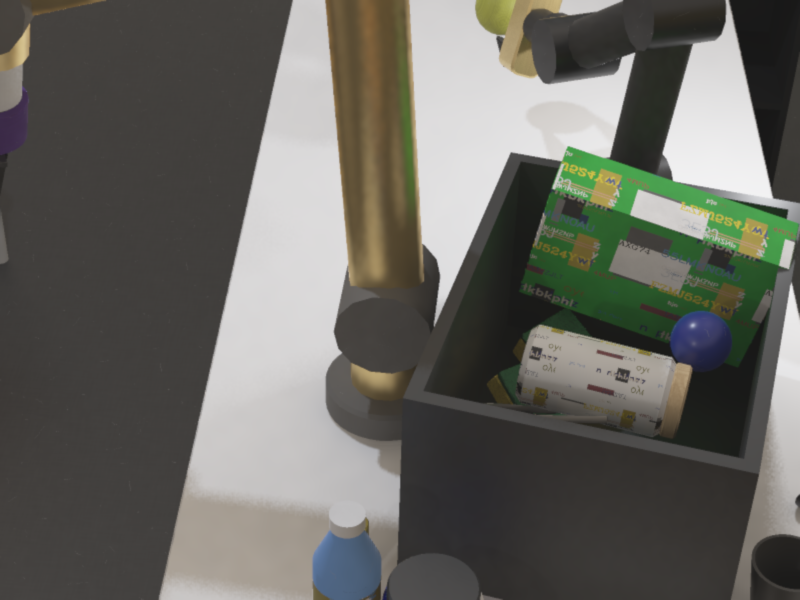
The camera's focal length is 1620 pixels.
**Estimate the camera's range to the ball at pixel <701, 341>.
Options: 0.88 m | 1.48 m | 2.48 m**
1.48 m

**Quick question, how long is the jar at pixel <603, 381>?
Options: 0.09 m | 0.15 m | 0.04 m | 0.06 m**
0.15 m

**Report the depth value at the jar at pixel <603, 381>.
Options: 0.84 m | 0.48 m | 1.46 m**
1.46 m

**Tell me the distance between the camera and the box at pixel <654, 251>.
Options: 0.33 m | 1.56 m | 3.40 m | 0.72 m**
1.56 m

**How wide is the ball at pixel <701, 341> from the gripper's point of view?
Options: 0.03 m | 0.06 m**
0.06 m

**How wide is the jar at pixel <603, 381> from the gripper's point of view?
Options: 0.03 m | 0.11 m | 0.04 m | 0.07 m**
0.07 m

